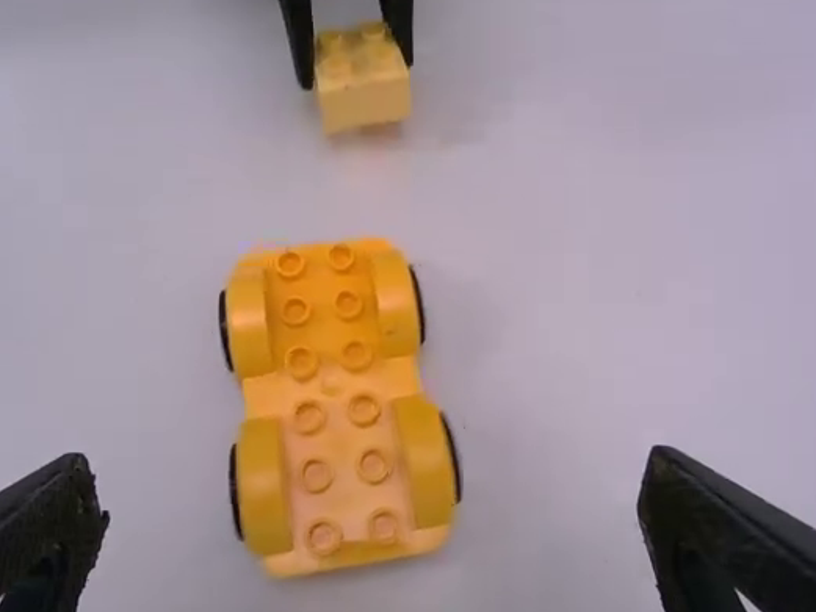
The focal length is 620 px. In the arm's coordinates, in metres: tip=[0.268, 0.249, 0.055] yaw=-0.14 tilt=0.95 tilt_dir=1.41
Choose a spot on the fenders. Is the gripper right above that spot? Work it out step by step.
Fenders: at (263, 487)
Spot straight below the gripper: (364, 528)
Offset right in the image ≈ -0.025 m
Offset up in the image ≈ 0.009 m
Image right, in the arm's axes = (cos(yaw), sin(yaw)) = (cos(-0.14), sin(-0.14)) = (0.990, -0.140)
Image up, in the arm's axes = (-sin(yaw), cos(yaw)) = (0.140, 0.990)
Move = offset right · image right + offset up · image up = -0.025 · (0.990, -0.140) + 0.009 · (0.140, 0.990) = (-0.023, 0.012) m
Target = tip + move = (0.268, 0.249) + (-0.023, 0.012) = (0.245, 0.261) m
Length of the move = √((-0.023)² + 0.012²) = 0.026 m
Lined up (within 0.02 m)? 0.026 ≥ 0.02, so no
